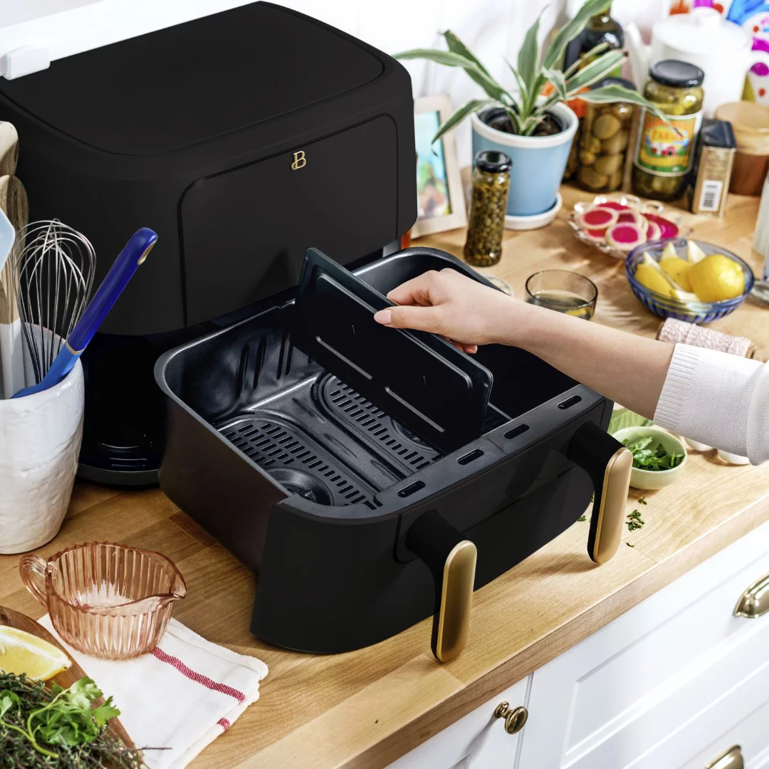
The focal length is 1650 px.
whether the jar of pickles near (x=665, y=137) is farther from the viewer than the blue handled spatula near (x=96, y=308) -> Yes
Tell me how far into the scene the metal whisk near (x=50, y=287) sits, measured from the camera. Roughly is fine. -> 1.3 m
what is distance of the surface at (x=405, y=621) to the camera
Roughly is fine. -> 1.3 m
Please report the distance between the lens and the ceramic bowl with lemon near (x=688, y=280). Roughly is fine. -> 1.7 m
Quick check: how far is the blue handled spatula near (x=96, y=308) from the ceramic bowl with lemon near (x=688, y=280)? Roughly is fine. -> 0.7 m
